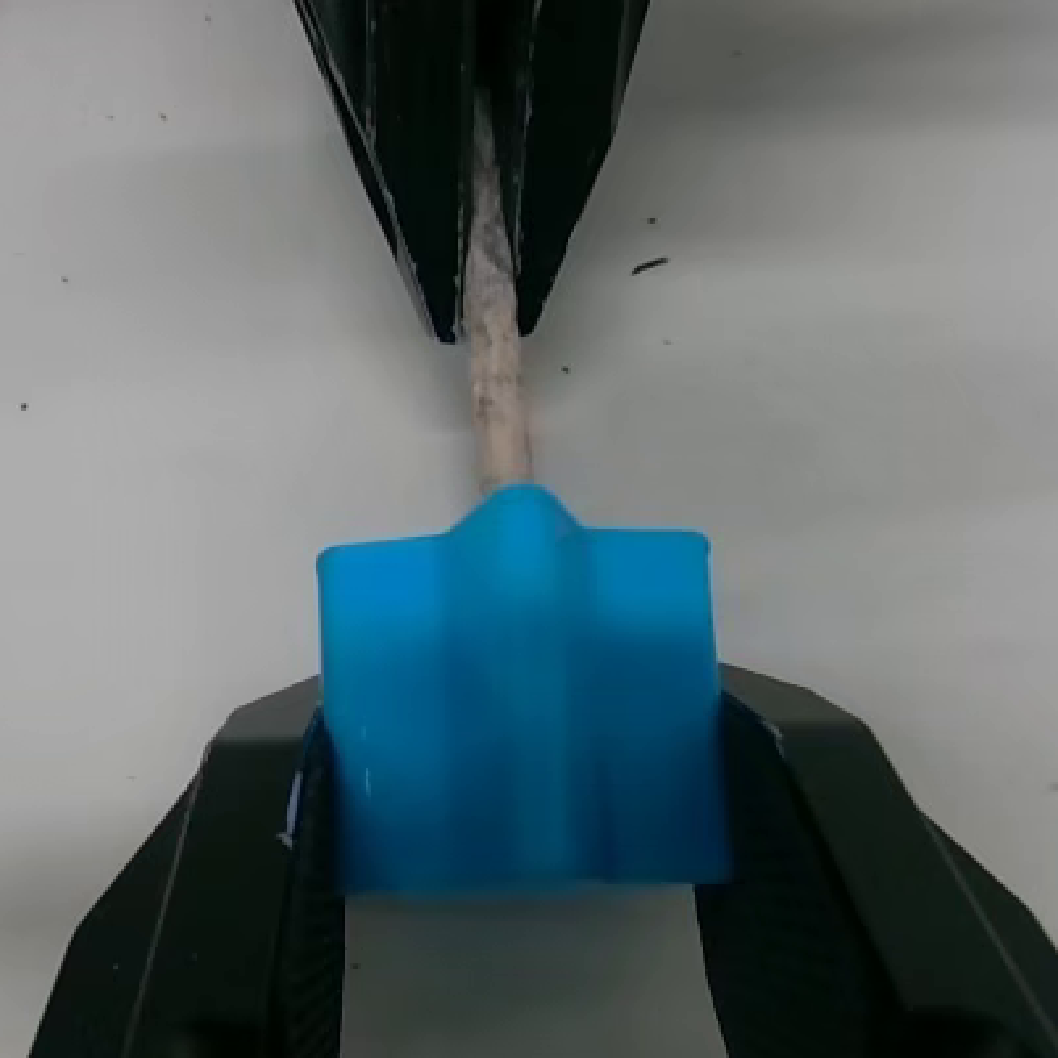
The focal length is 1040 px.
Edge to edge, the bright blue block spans 31 mm.
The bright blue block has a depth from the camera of 76 mm.
